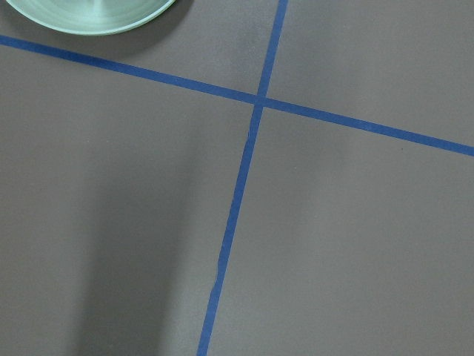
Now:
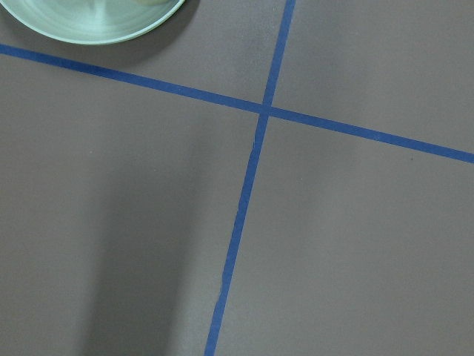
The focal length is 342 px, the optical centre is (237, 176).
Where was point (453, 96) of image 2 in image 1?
[442, 89]
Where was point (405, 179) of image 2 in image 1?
[395, 169]
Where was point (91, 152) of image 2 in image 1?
[89, 141]
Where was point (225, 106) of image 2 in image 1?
[221, 97]
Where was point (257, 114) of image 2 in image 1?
[252, 105]
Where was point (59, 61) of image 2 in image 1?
[57, 51]
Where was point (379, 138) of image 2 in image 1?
[370, 128]
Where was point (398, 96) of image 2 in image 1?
[389, 88]
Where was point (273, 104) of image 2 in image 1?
[268, 95]
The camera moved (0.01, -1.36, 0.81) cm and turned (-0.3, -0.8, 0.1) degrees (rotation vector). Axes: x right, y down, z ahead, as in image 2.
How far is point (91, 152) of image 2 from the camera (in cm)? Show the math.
In image 1: (89, 141)
Lens distortion: small
Without the rotation = (89, 141) rotated by (0.3, 0.8, -0.1) degrees = (94, 140)
Shift in y = 140 - 152 = -12 px
Pixels from centre = 140 - 176 = -36 px
Depth = (focal length * move down - pixels from centre * move ahead) / shift = (342 * (-1.36) - (-36) * 0.81) / (-12) = (-465.12 - (-29.16)) / (-12) = -435.96 / (-12) = 36.3 cm
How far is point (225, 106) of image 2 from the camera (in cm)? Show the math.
In image 1: (221, 97)
Lens distortion: small
Without the rotation = (221, 97) rotated by (0.3, 0.8, -0.1) degrees = (226, 95)
Shift in y = 95 - 106 = -11 px
Pixels from centre = 95 - 176 = -81 px
Depth = (focal length * move down - pixels from centre * move ahead) / shift = (342 * (-1.36) - (-81) * 0.81) / (-11) = (-465.12 - (-65.61)) / (-11) = -399.51 / (-11) = 36.3 cm
